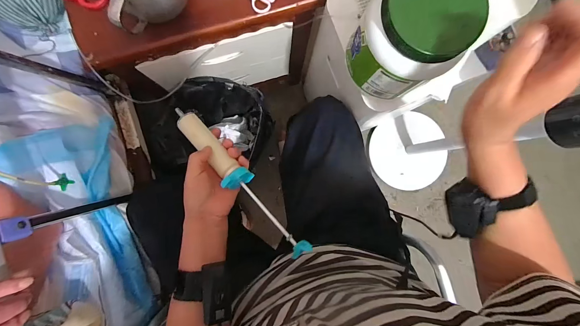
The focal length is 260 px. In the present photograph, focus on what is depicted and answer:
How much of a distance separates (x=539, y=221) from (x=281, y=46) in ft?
2.169

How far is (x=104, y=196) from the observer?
487mm

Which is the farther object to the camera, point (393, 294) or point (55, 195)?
point (55, 195)

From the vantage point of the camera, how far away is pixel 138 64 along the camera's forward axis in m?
0.552

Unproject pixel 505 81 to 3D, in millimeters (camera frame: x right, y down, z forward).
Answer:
(200, -75, 239)

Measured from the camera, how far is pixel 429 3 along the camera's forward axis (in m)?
0.290

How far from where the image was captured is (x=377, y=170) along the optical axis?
0.950 meters

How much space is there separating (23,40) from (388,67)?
28.27 inches

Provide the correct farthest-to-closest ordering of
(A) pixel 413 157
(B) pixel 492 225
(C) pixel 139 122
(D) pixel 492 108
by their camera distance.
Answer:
(A) pixel 413 157, (C) pixel 139 122, (B) pixel 492 225, (D) pixel 492 108

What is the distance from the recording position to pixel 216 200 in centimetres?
38.3

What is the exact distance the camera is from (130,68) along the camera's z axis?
53.7cm

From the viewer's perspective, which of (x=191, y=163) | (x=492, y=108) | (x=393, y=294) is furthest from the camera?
(x=191, y=163)

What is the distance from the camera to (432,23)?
0.967ft

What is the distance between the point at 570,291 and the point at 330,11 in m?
0.492

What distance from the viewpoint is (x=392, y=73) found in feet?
1.123

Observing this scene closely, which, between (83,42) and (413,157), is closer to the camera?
(83,42)

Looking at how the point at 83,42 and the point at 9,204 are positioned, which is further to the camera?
the point at 83,42

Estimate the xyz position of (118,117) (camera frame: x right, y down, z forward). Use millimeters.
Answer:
(-410, -109, 616)

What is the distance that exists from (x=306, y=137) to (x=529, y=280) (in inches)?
14.55

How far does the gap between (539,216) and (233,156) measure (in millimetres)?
398

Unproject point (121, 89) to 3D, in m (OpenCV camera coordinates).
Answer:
(-0.405, -0.176, 0.619)

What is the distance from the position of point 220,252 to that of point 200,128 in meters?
0.194

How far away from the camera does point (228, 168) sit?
402mm
